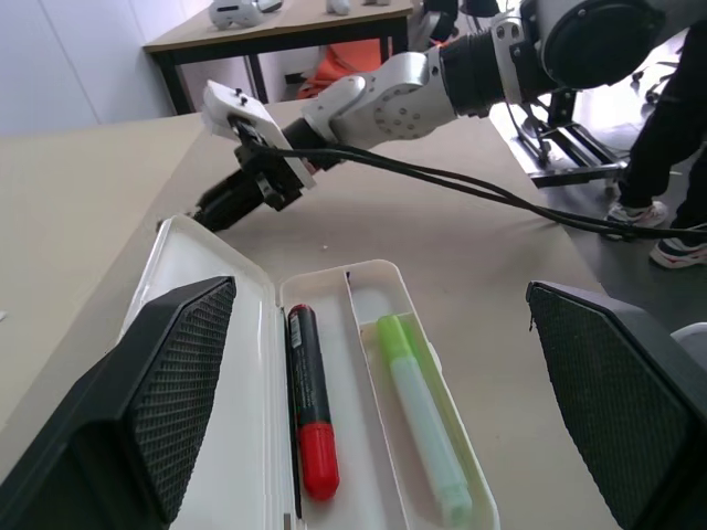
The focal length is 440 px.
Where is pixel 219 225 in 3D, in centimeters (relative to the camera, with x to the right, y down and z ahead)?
(-12.0, -3.8, 39.1)

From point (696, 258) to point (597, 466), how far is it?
1478 mm

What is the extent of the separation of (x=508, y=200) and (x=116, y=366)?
0.362 metres

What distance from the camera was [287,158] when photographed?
1.112ft

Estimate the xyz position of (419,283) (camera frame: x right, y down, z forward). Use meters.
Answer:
(0.050, 0.012, 0.319)

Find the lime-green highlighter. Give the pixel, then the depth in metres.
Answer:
[419,415], 0.234 metres

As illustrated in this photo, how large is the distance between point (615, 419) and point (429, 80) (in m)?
0.300

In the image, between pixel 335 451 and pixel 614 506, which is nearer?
pixel 614 506

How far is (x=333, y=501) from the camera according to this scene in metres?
0.206

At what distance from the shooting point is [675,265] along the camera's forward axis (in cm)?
123.6

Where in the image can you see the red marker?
(313, 415)

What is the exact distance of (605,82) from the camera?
0.269 meters

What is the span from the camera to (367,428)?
23.3 cm

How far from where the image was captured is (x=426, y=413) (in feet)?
0.768

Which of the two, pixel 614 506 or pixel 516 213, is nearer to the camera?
pixel 614 506

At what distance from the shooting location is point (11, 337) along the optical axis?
336 mm

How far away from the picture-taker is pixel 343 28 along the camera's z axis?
1.137m

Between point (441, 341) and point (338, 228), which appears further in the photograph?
point (338, 228)

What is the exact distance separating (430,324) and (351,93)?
19.2 cm
